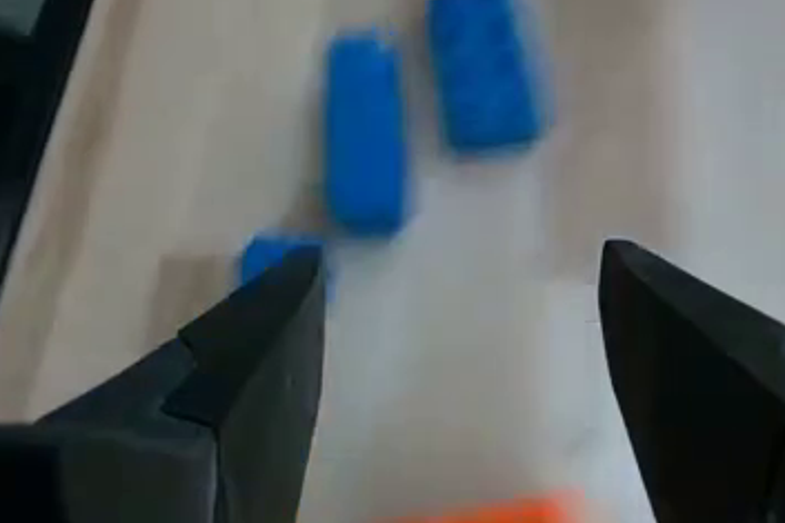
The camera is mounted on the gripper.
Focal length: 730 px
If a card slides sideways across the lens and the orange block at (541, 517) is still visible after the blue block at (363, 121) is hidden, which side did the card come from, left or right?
Left.

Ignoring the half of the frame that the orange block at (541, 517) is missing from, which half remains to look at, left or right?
Right.

